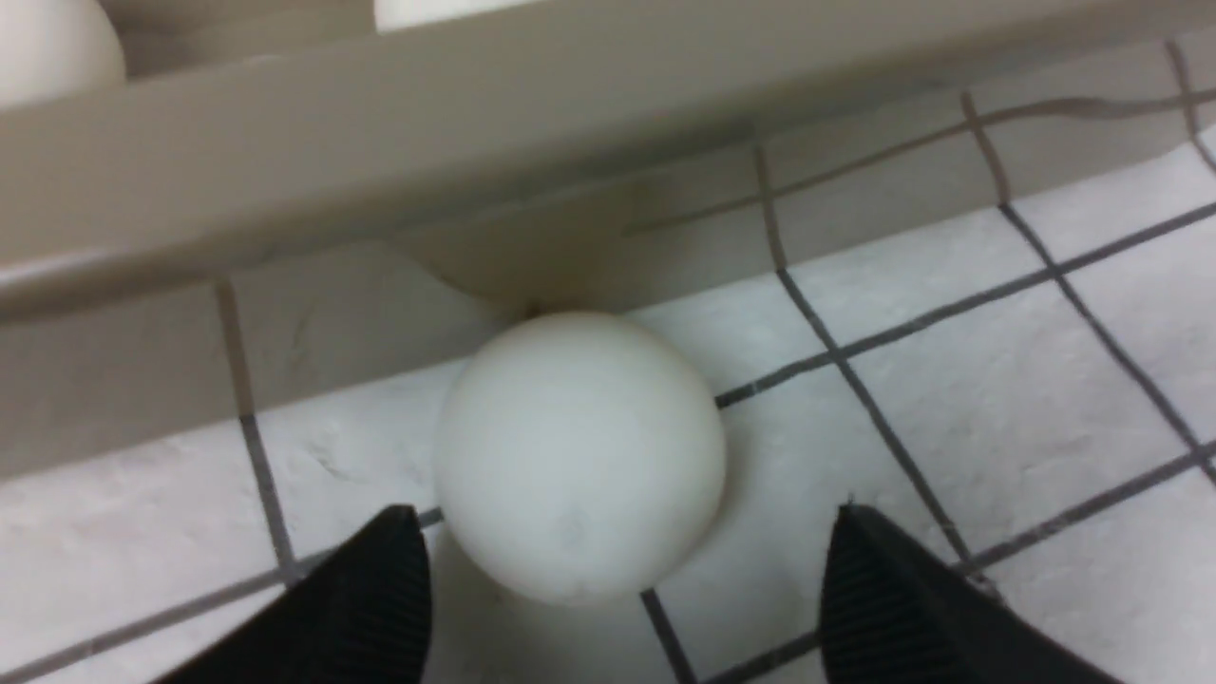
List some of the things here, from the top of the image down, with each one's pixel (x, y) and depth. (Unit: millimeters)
- white ball: [49, 49]; 139 mm
- white ball: [580, 459]; 111 mm

